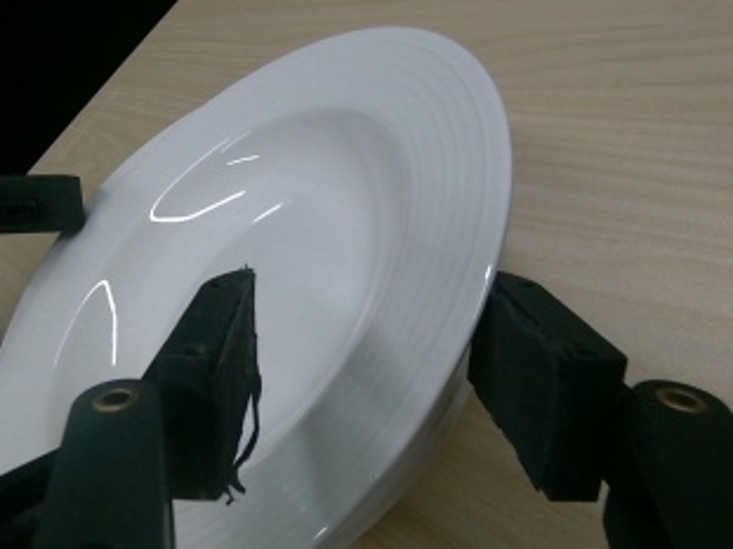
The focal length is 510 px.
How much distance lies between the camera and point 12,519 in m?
0.058

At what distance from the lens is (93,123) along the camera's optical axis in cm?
39.6

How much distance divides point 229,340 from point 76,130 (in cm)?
41.5

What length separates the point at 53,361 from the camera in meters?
0.196

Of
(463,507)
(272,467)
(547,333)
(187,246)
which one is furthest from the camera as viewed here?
(187,246)

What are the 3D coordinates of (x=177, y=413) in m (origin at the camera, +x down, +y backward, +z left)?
(0.019, -0.069, 0.026)

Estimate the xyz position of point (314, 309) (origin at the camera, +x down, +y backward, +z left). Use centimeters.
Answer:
(1.3, -18.3, 1.9)

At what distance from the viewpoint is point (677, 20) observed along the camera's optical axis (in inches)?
8.64

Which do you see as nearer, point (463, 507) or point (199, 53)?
point (463, 507)

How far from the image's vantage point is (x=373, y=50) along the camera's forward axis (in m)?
0.191

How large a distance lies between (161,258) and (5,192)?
70mm

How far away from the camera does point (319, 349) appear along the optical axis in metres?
0.172

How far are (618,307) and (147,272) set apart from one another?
18.2 centimetres

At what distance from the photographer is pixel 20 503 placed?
0.058 m

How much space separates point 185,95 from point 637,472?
14.43 inches

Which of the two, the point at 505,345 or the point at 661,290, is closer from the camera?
the point at 505,345

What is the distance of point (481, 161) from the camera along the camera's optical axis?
0.120m

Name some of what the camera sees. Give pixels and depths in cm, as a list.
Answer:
- top plate (293, 260): 20.1 cm
